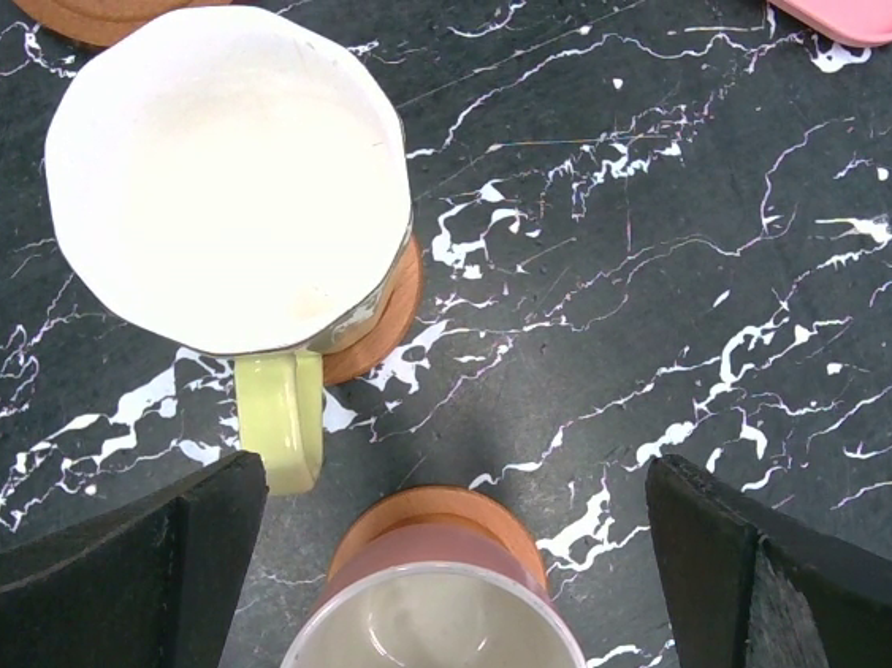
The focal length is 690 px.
TCP to the coaster at (366, 352) along tool axis: 104 mm.
the coaster at (366, 352) L/R: Left.
